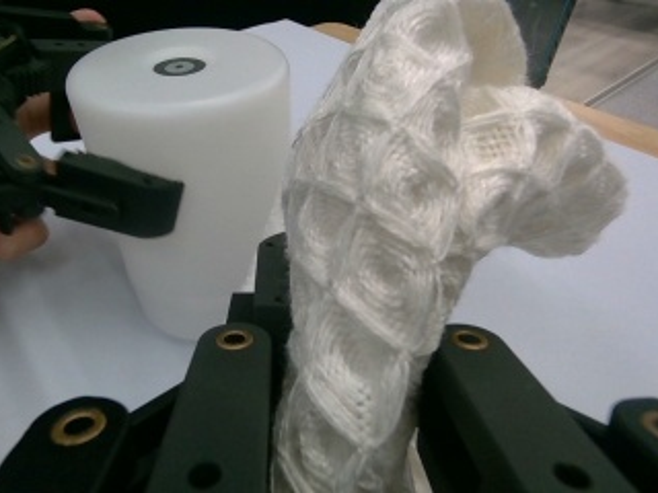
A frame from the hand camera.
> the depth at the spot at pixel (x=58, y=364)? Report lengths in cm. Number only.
20.6
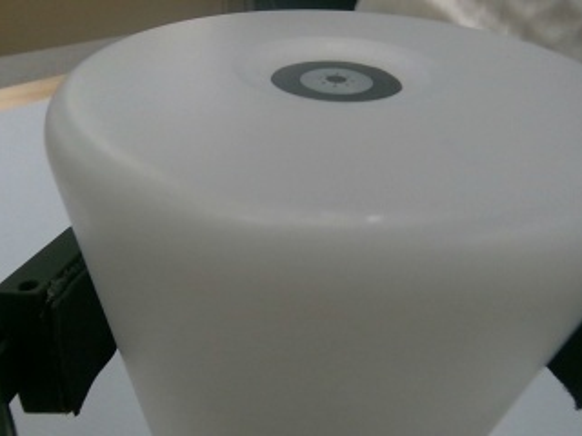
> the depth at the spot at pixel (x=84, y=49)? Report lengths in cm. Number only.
128.0
